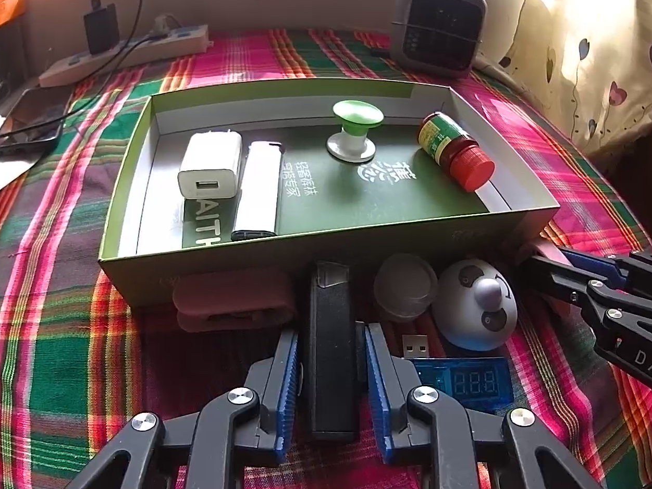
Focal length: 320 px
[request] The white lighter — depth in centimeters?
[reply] 16.6 centimetres
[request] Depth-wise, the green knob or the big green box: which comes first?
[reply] the big green box
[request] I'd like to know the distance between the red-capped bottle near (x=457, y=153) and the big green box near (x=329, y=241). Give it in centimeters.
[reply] 12.3 centimetres
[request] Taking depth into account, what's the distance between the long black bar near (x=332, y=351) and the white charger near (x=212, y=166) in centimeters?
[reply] 11.4 centimetres
